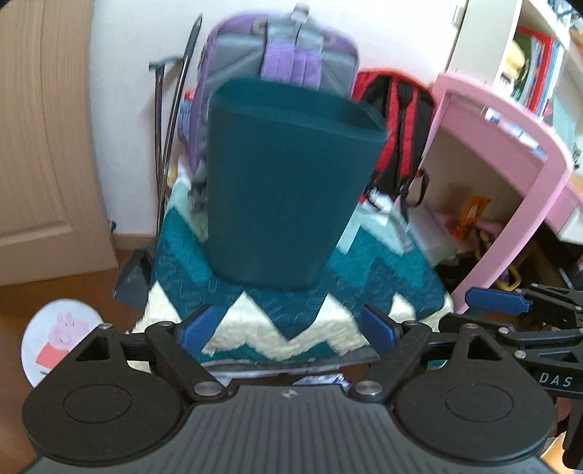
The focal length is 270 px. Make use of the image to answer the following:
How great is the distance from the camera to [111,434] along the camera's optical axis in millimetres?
37

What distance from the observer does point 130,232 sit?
86.3cm

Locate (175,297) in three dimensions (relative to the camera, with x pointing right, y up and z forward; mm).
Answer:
(-179, -87, 403)

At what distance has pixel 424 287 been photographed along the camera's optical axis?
537mm

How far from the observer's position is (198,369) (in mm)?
66

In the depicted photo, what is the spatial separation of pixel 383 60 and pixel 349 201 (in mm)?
552

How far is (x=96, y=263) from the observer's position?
2.555 ft

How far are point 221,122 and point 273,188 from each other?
95 millimetres

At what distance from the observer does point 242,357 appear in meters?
0.483

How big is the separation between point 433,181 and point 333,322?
0.762m

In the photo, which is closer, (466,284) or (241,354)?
(241,354)

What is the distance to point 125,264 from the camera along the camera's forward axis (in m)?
0.852

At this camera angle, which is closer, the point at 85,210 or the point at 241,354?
the point at 241,354

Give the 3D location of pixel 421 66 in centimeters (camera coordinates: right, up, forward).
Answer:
(39.1, 51.9, 61.0)

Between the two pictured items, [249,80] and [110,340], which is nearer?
[110,340]

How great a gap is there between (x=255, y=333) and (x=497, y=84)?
2.650ft

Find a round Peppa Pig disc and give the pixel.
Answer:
[58,339]

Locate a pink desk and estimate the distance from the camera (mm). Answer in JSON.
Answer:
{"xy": [510, 146], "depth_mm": 440}

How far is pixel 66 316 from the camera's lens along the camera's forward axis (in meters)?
0.500

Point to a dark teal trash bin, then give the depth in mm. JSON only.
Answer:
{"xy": [284, 182], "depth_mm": 303}
